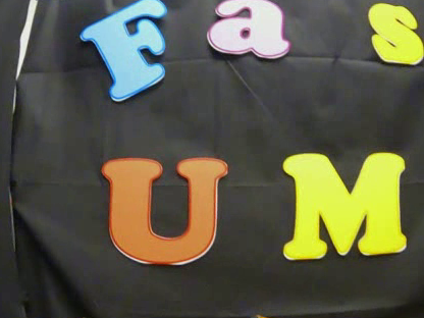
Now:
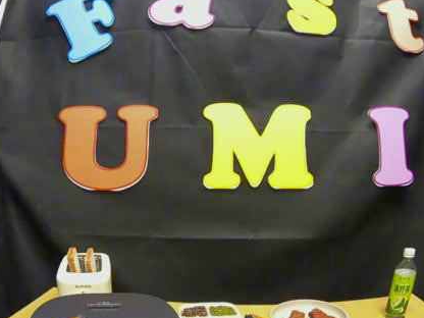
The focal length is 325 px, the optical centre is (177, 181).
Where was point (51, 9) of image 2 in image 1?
[86, 33]
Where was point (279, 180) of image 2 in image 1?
[371, 245]
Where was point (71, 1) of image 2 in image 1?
[111, 23]
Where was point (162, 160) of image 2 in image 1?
[234, 226]
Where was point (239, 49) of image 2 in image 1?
[321, 84]
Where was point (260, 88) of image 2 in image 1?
[347, 133]
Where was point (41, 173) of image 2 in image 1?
[82, 241]
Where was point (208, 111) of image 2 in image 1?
[289, 165]
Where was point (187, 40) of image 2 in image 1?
[257, 73]
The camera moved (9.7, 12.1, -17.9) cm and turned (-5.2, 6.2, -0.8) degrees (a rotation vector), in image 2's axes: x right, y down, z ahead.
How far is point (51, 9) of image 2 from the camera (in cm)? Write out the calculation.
In image 1: (86, 33)
Lens distortion: too large to triangulate
Depth ≈ 94.4 cm
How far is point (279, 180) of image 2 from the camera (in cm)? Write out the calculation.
In image 1: (371, 245)
Lens distortion: too large to triangulate
Depth ≈ 91.5 cm
